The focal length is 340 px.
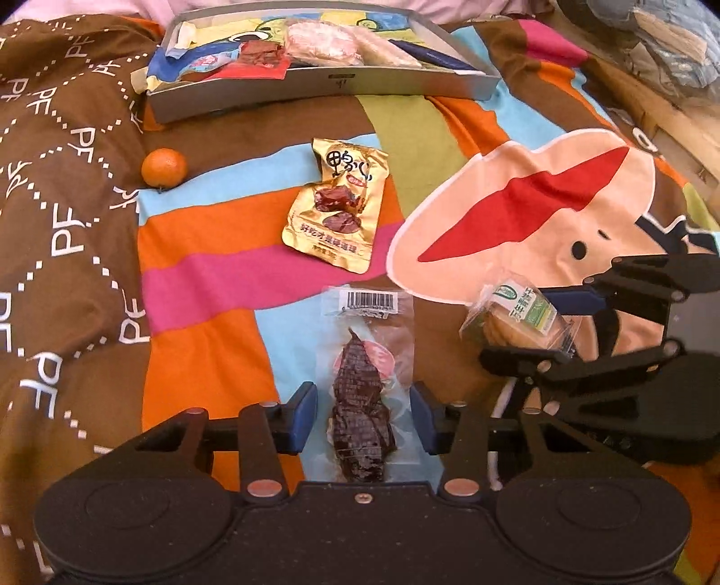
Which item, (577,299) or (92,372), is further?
(577,299)

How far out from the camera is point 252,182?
0.701 ft

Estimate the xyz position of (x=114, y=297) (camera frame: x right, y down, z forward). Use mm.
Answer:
(-142, -7, 153)

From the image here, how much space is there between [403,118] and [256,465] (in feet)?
0.964

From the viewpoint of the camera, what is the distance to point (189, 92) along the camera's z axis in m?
0.201

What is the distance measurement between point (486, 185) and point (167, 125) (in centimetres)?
28.9

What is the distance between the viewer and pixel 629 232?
22.3cm

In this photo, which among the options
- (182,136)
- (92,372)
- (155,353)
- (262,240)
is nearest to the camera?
(92,372)

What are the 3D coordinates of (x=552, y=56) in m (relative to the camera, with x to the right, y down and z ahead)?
(0.250, -0.335, 0.295)

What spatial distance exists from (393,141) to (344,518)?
0.272m

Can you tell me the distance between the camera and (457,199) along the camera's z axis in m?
0.256

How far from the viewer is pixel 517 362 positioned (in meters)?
0.157

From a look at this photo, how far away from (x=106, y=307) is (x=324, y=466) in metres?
0.145

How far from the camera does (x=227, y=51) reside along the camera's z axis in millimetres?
248

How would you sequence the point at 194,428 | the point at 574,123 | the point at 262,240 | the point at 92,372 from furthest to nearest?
the point at 574,123
the point at 262,240
the point at 92,372
the point at 194,428

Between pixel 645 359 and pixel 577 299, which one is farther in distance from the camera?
pixel 577 299

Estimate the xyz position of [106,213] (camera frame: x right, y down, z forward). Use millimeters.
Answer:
(-180, -68, 177)

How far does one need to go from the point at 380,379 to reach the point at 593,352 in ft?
0.503

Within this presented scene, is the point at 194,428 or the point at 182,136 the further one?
the point at 182,136

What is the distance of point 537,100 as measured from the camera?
300 mm

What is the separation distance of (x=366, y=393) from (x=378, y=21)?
512 millimetres

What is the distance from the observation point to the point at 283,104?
0.250 metres

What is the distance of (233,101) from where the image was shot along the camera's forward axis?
229 mm
